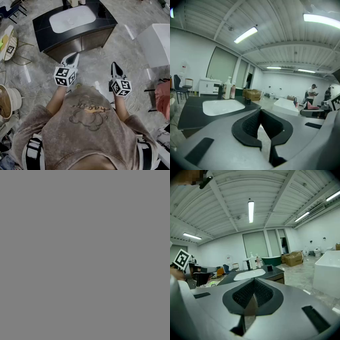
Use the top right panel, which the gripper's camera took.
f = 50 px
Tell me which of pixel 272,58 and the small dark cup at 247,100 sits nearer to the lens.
That's the small dark cup at 247,100.
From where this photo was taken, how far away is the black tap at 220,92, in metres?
0.585 metres, roughly.
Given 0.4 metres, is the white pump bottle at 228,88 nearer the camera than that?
no
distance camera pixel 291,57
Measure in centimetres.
225.3 centimetres from the camera.
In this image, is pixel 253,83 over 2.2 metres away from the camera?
yes
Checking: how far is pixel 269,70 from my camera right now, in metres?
Approximately 5.086 metres.
